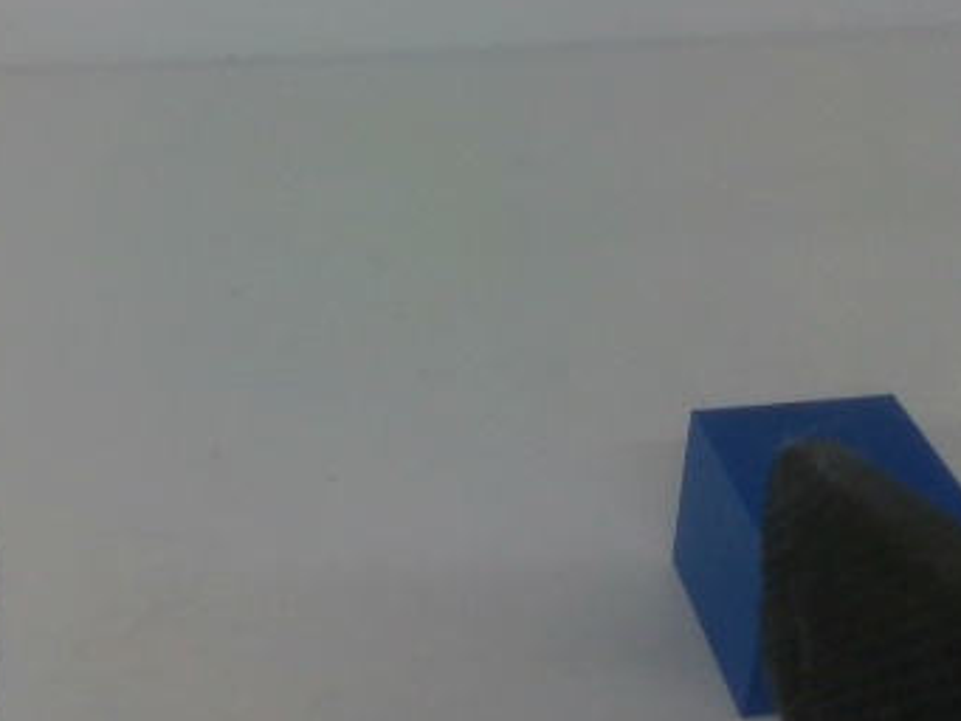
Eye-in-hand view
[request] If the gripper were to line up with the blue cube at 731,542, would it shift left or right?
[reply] right
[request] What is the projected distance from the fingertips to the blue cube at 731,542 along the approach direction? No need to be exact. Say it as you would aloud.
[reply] fifteen centimetres
